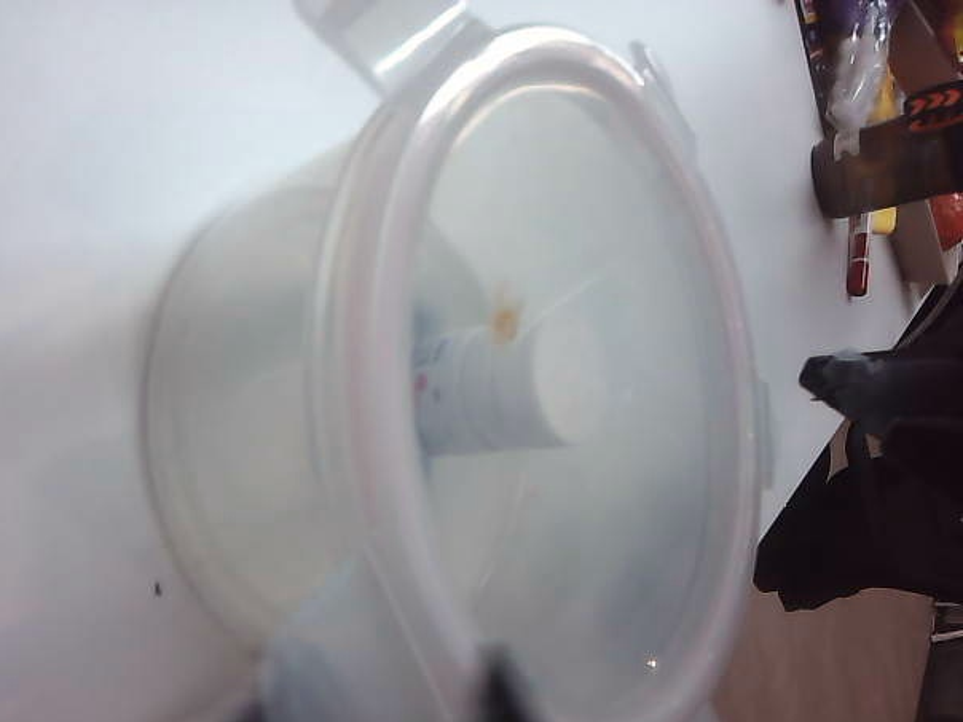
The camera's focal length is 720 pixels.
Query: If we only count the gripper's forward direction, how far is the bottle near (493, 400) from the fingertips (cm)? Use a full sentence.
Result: Only counting the approach direction, the bottle near (493, 400) is forward of the fingertip plane by 8.4 centimeters.
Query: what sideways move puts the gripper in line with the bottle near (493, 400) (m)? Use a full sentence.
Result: Relative to the jaws, the side-to-side position of the bottle near (493, 400) is 0.015 meters to the right.
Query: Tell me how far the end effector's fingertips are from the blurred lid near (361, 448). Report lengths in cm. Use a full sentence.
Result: The distance from the fingertips to the blurred lid near (361, 448) is 3.1 centimeters.
